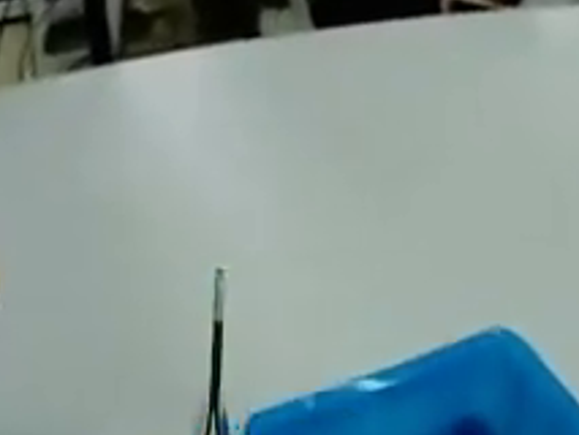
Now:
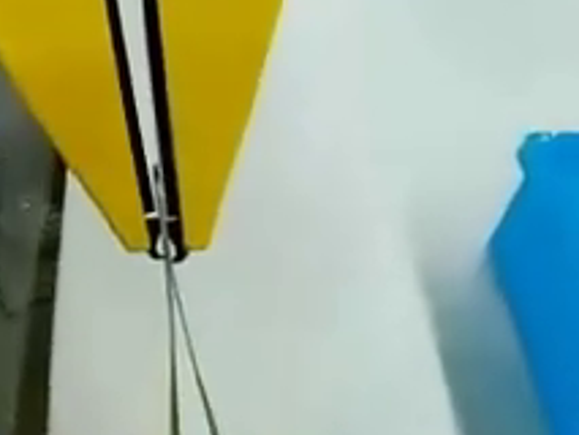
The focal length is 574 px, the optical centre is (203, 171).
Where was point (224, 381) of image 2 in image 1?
out of view
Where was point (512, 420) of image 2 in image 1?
out of view
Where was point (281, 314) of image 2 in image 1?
out of view
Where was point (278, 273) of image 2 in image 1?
out of view
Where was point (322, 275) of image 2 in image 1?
out of view
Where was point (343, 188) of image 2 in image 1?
out of view
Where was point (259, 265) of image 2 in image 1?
out of view
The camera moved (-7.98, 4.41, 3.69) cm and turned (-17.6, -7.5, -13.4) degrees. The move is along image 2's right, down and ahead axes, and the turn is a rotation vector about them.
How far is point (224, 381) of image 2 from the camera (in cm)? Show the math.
Match in image 1: out of view, so can't triangulate
Depth ~ 16.8 cm
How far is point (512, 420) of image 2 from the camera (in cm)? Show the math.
Match in image 1: out of view, so can't triangulate
Depth ~ 15.6 cm
